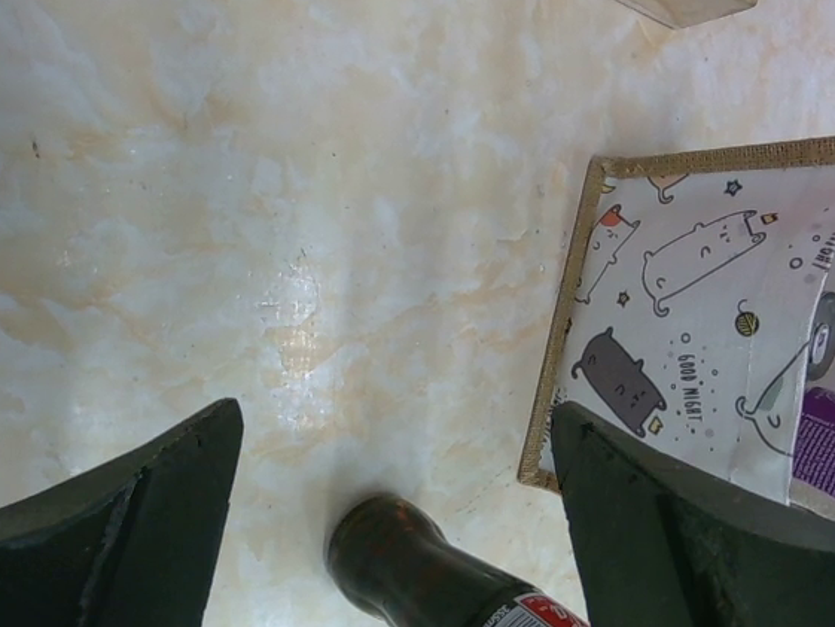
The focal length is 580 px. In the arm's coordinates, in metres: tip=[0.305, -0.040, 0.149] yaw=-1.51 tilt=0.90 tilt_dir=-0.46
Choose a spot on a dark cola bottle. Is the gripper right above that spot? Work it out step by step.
Dark cola bottle: at (416, 572)
Going straight down, the gripper lands at: (239, 353)
Offset right in the image ≈ 0.060 m
Offset up in the image ≈ -0.099 m
Image right, in the arm's axes = (cos(yaw), sin(yaw)) = (cos(-1.51), sin(-1.51)) = (0.061, -0.998)
Image up, in the arm's axes = (-sin(yaw), cos(yaw)) = (0.998, 0.061)
Move = offset right × image right + offset up × image up = 0.060 × (0.061, -0.998) + (-0.099) × (0.998, 0.061) = (-0.095, -0.066) m
Goal = tip + move = (0.305, -0.040) + (-0.095, -0.066) = (0.210, -0.106) m
Length of the move = √((-0.095)² + (-0.066)²) = 0.116 m
Lined up (within 0.02 m)? 0.116 ≥ 0.02, so no
